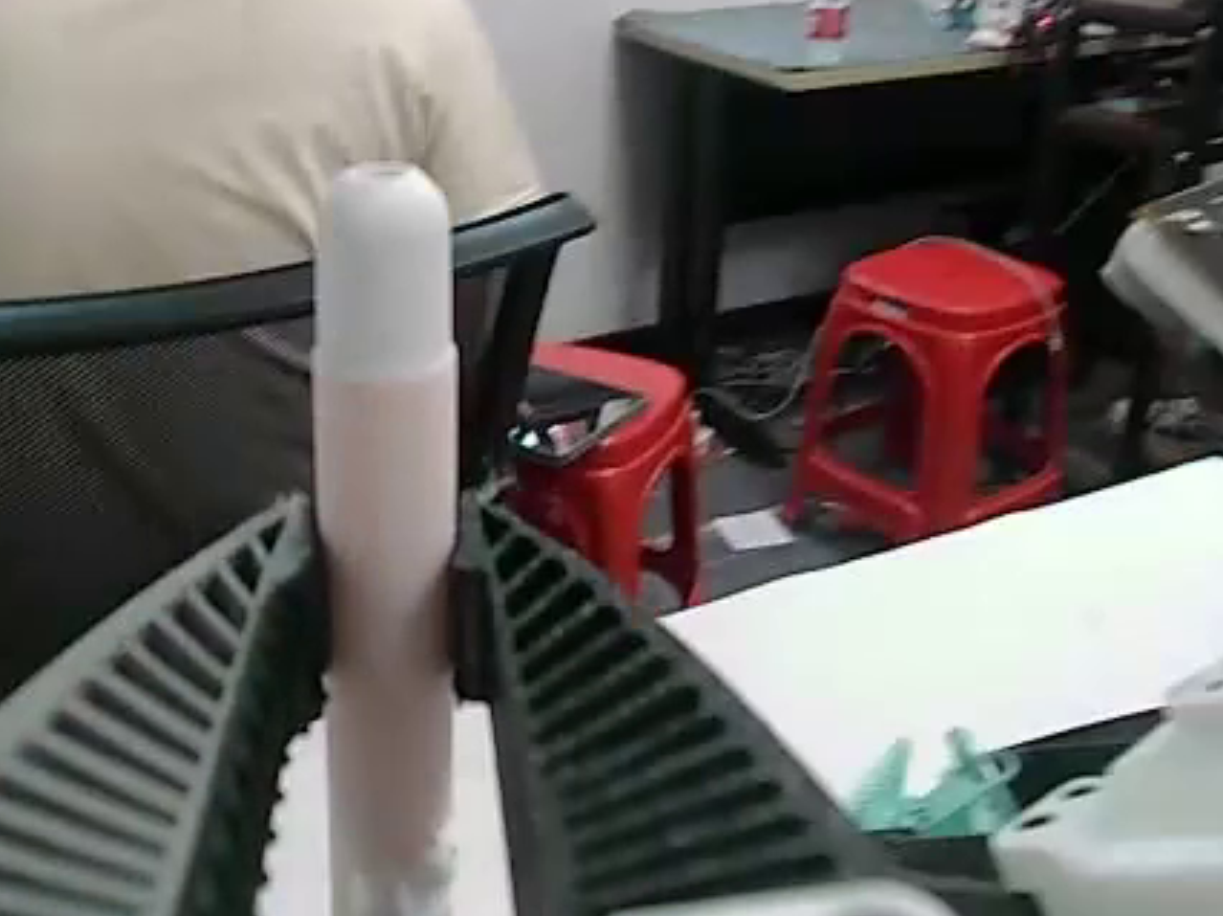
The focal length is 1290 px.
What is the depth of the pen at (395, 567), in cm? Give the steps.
Real size ≈ 1.1 cm
Edges: (328, 567), (446, 567)
Apparent size = 446 - 328 = 118 px
Depth = focal length × real size / apparent size = 1290 × 1.1 / 118 = 12.0 cm
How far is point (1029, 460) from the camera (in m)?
2.172
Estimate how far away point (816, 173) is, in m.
2.581
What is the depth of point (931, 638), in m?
0.620
